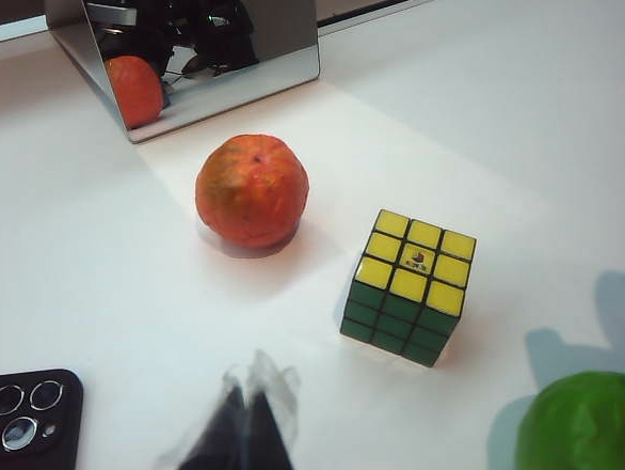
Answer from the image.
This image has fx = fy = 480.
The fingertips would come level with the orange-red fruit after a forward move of 19.4cm.
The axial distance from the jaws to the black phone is 10.0cm.
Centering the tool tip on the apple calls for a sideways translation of 14.1cm right.
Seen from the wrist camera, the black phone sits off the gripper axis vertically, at 12.9cm down.
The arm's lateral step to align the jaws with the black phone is 13.7cm left.
